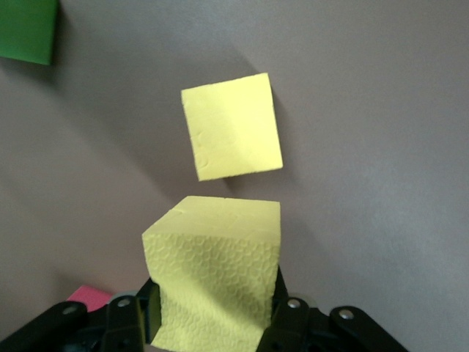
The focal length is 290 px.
Q1. Measure the width of the yellow block at pixel (230, 116) from the image. (in cm)
A1. 6

Q2. I want to know how far the yellow block at pixel (230, 116) is from the camera. (in cm)
A2. 19

